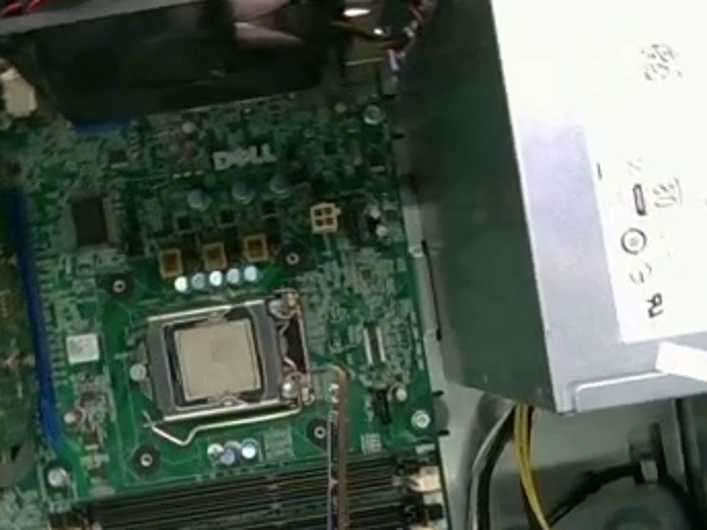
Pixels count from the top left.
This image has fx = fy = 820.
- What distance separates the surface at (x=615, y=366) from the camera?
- The camera is 0.211 meters from the surface at (x=615, y=366).
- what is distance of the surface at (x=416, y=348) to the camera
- Depth: 0.350 meters.
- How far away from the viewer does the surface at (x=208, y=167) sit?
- It's 0.349 meters away.
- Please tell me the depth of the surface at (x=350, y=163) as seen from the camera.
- 0.354 meters or so.
